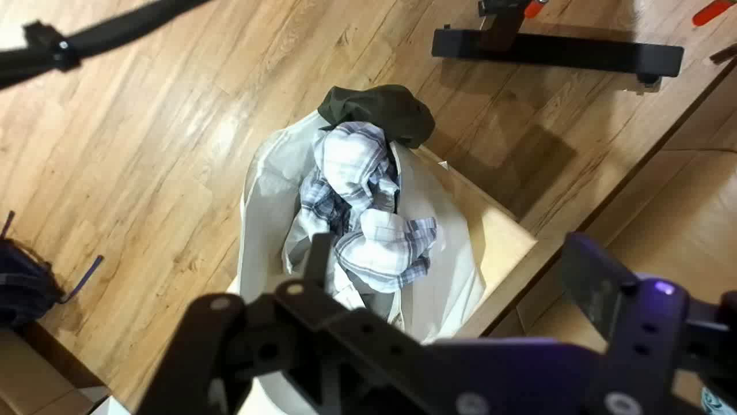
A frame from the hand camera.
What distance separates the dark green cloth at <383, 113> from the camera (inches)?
23.9 inches
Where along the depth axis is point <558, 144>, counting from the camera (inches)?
49.5 inches
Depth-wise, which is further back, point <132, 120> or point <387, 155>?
Point <132, 120>
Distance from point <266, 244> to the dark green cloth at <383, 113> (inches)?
11.5 inches
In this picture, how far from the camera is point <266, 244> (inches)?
27.7 inches
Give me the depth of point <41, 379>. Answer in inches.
64.3 inches
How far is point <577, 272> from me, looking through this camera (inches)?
5.9 inches
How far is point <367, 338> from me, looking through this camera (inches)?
3.5 inches
